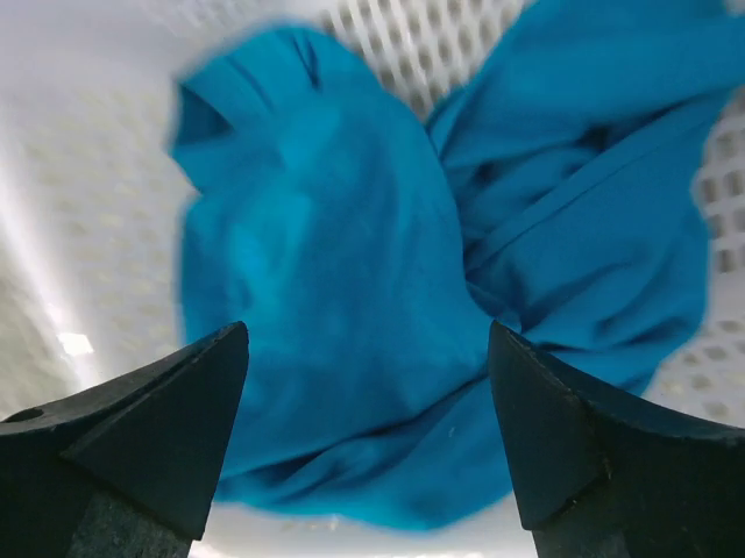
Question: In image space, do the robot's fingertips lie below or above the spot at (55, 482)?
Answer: above

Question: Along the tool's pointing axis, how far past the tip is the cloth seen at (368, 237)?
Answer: ~0.053 meters

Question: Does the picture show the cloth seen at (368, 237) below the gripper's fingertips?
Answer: no

